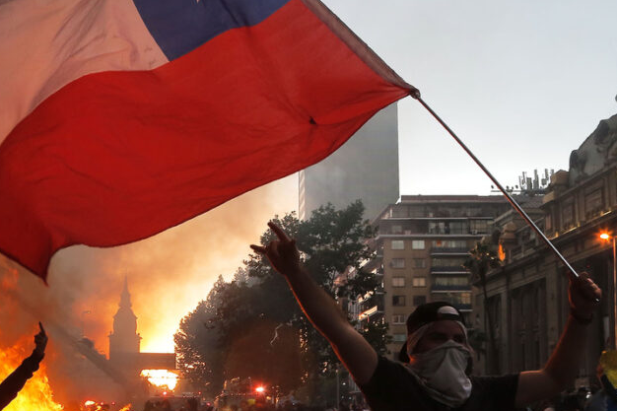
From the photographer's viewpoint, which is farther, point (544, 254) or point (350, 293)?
point (544, 254)

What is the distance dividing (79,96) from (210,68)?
0.77 meters

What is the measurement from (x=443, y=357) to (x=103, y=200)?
2.43 meters

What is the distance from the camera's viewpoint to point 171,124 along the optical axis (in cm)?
535

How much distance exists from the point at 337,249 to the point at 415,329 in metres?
63.7

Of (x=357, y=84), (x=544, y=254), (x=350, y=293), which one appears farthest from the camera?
(x=544, y=254)

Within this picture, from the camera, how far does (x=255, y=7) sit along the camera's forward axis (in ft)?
17.6

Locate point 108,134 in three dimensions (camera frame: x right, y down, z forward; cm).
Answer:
(-115, -41, 529)

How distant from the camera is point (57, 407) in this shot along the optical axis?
12.9 metres

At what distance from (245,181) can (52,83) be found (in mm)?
1242

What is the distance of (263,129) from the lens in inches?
209

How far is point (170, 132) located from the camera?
534 centimetres

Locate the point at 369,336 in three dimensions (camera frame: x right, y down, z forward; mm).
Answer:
(4320, 9412, 66618)

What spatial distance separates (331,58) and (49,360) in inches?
1519

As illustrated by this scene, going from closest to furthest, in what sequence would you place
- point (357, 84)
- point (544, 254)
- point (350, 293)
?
point (357, 84) → point (350, 293) → point (544, 254)

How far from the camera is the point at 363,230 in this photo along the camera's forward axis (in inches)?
2754

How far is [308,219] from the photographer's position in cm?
6934

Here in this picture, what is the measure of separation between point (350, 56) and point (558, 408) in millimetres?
16947

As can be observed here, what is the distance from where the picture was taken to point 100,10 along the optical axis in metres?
5.46

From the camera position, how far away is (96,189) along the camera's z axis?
5296 mm

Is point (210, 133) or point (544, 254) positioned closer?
point (210, 133)

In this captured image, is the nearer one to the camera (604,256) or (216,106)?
(216,106)

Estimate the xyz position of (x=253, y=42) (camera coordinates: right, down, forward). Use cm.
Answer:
(-32, -92, 536)
